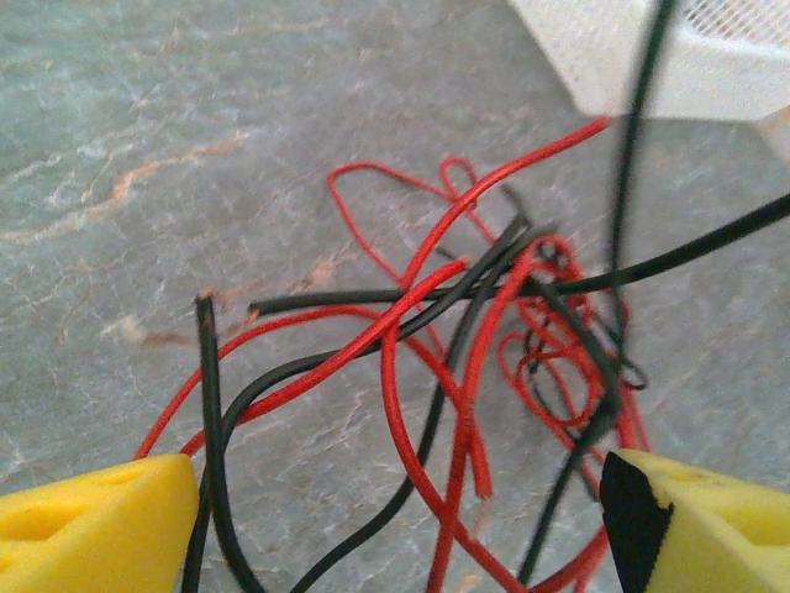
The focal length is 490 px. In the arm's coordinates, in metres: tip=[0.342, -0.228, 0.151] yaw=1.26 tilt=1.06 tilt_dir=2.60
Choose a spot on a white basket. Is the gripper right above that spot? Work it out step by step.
White basket: pixel (725, 64)
Spot straight below the gripper: (280, 543)
Offset right in the image ≈ 0.291 m
Offset up in the image ≈ 0.337 m
Image right, in the arm's axes = (cos(yaw), sin(yaw)) = (cos(1.26), sin(1.26)) = (0.306, 0.952)
Image up, in the arm's axes = (-sin(yaw), cos(yaw)) = (-0.952, 0.306)
Move = offset right · image right + offset up · image up = 0.291 · (0.306, 0.952) + 0.337 · (-0.952, 0.306) = (-0.232, 0.380) m
New position = tip + move = (0.342, -0.228) + (-0.232, 0.380) = (0.110, 0.152) m
Length of the move = √((-0.232)² + 0.380²) = 0.445 m
Lined up (within 0.02 m)? 0.445 ≥ 0.02, so no
